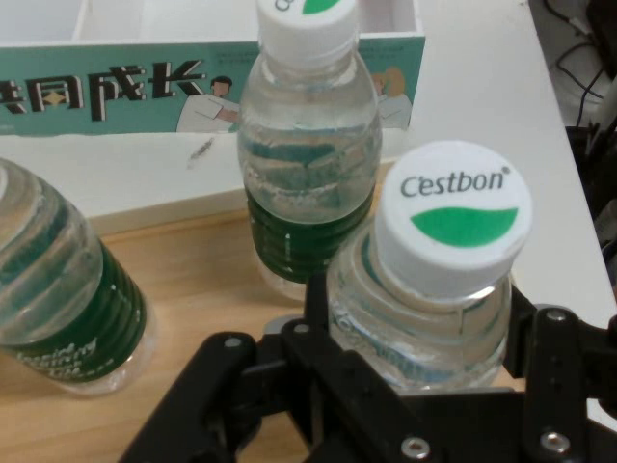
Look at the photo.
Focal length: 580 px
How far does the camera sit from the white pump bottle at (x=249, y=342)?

Not in the image

